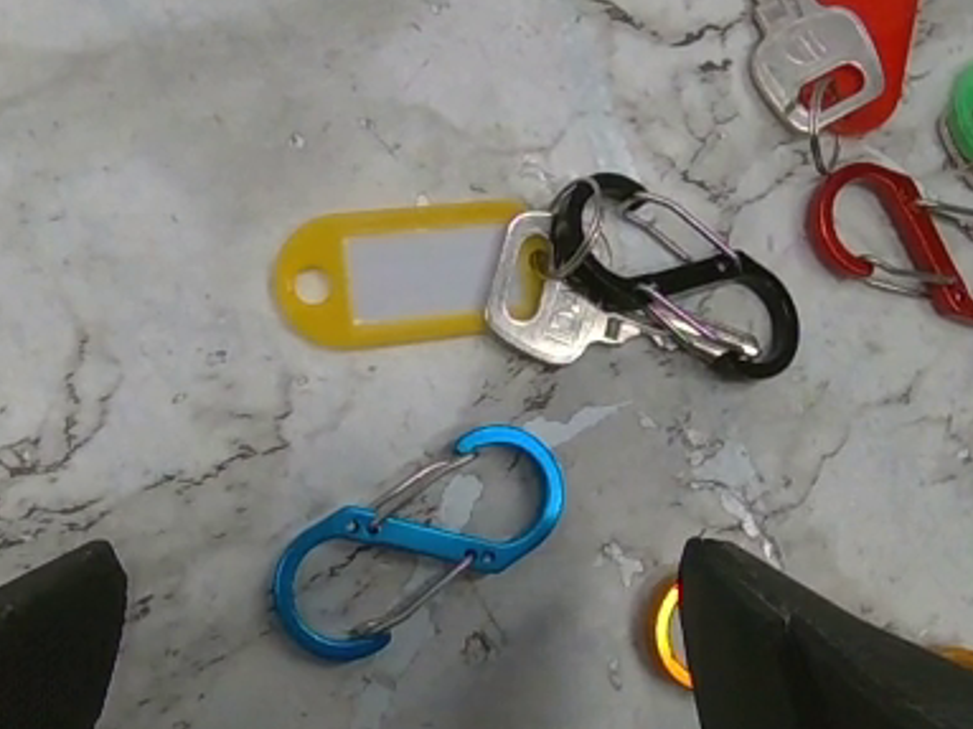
the yellow tag at pixel (367,280) forward offset from fingertips along the approach axis: 44 mm
the yellow tag at pixel (367,280) lateral position vs fingertips: 6 mm to the left
the orange clip at pixel (664,638) separation from fingertips: 53 mm
TCP to the blue S-clip at pixel (417,542) along tool axis: 9 mm
required lateral move for the red S-clip at pixel (923,240): right
the black S-clip at pixel (674,275) vs the key at pixel (806,52) nearest fingers: the black S-clip
